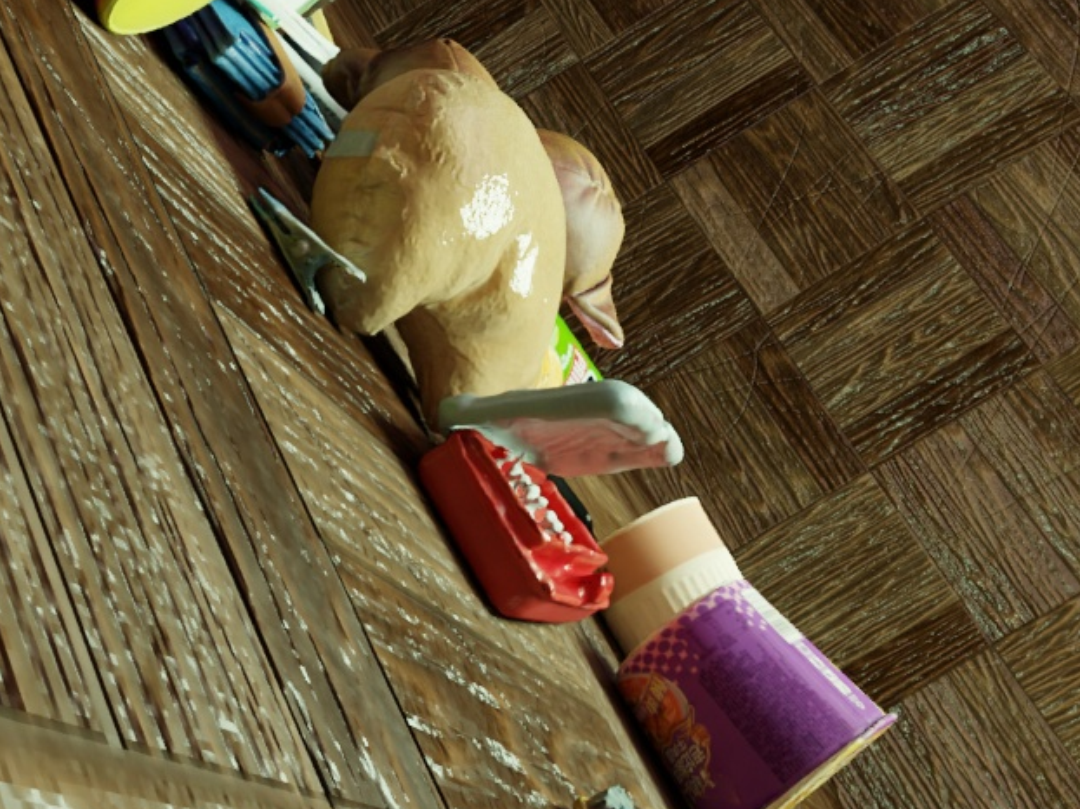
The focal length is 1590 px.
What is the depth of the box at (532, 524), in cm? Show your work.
Opposite edges: (419, 461), (680, 461)
Real size ≈ 11.2 cm
Size in pixels = 680 - 419 = 261 px
Depth = focal length × real size / size in pixels = 1590 × 11.2 / 261 = 68.2 cm
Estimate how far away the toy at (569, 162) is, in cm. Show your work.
Opposite edges: (330, 61), (624, 340)
Real size ≈ 21.8 cm
Size in pixels = √((624 - 330)² + (340 - 61)²) = 405 px
Depth = focal length × real size / size in pixels = 1590 × 21.8 / 405 = 85.6 cm
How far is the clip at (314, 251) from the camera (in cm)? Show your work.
Opposite edges: (260, 187), (351, 277)
Real size ≈ 5.0 cm
Size in pixels = √((351 - 260)² + (277 - 187)²) = 128 px
Depth = focal length × real size / size in pixels = 1590 × 5.0 / 128 = 62.1 cm
